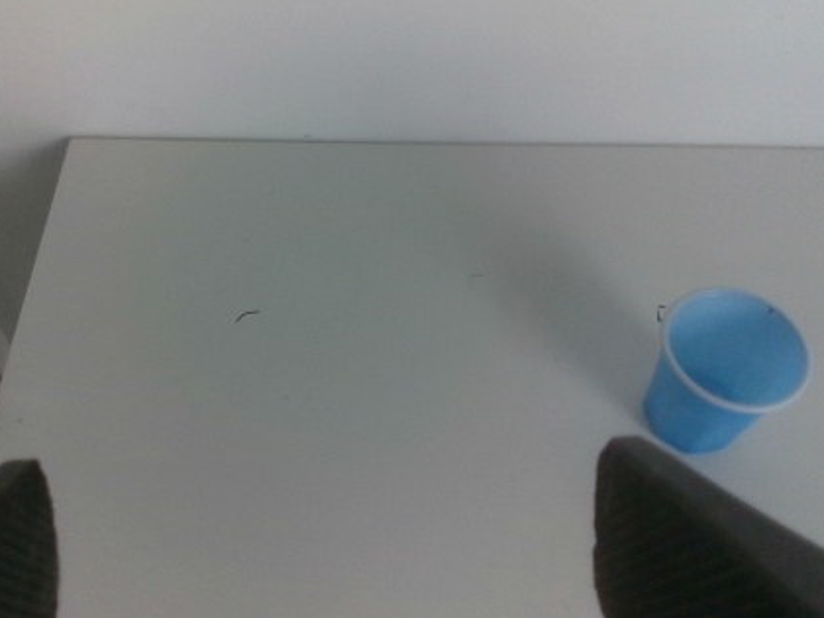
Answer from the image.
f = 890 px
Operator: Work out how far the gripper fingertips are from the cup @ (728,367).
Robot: About 427 mm straight-line.
